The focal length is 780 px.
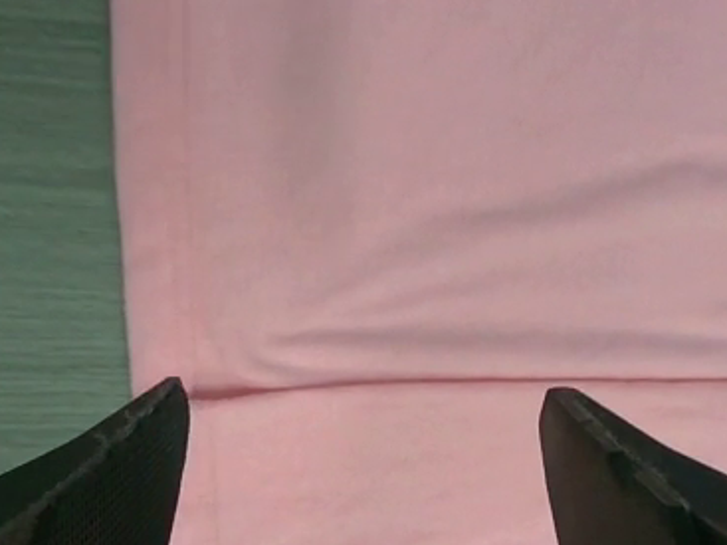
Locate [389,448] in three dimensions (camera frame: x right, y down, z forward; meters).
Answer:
(0.010, 0.071, 0.311)

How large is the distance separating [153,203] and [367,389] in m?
0.106

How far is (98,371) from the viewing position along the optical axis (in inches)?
10.89

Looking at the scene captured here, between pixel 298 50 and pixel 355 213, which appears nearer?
pixel 298 50

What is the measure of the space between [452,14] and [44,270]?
162 millimetres

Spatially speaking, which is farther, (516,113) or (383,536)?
(383,536)

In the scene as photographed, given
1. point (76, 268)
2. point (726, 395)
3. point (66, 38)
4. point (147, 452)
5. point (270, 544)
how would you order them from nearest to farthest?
1. point (147, 452)
2. point (66, 38)
3. point (76, 268)
4. point (270, 544)
5. point (726, 395)

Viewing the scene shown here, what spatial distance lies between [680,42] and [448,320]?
0.443 ft

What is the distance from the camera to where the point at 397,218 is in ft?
0.932

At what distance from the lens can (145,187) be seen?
0.859 feet

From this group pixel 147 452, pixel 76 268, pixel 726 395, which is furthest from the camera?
pixel 726 395

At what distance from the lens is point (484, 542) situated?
335 mm

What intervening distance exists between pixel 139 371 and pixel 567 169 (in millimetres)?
174

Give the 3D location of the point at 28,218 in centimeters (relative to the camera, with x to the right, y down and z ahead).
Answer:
(-10.9, -1.7, 25.7)

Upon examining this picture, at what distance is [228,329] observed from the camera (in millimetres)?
282

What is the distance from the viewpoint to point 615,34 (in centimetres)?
28.2

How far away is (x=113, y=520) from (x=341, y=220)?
184mm

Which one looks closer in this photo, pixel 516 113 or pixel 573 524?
pixel 573 524

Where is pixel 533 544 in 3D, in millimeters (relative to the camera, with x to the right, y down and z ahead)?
(76, 122, 342)

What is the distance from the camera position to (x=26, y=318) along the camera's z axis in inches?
10.47

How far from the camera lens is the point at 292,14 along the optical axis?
0.841 feet

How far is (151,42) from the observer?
0.250 m

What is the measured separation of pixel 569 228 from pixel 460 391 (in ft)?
0.253
